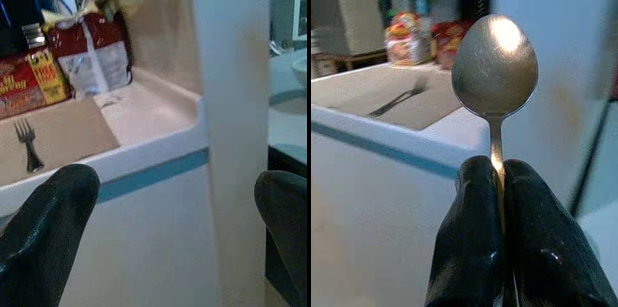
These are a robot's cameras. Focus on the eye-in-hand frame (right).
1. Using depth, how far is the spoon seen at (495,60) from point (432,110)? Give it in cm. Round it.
33 cm
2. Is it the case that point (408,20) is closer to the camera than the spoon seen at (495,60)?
no
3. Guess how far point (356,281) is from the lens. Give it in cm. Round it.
97 cm
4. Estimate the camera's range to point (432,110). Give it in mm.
434 mm
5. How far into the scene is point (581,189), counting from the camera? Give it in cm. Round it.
35 cm
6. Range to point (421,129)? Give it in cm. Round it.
37 cm
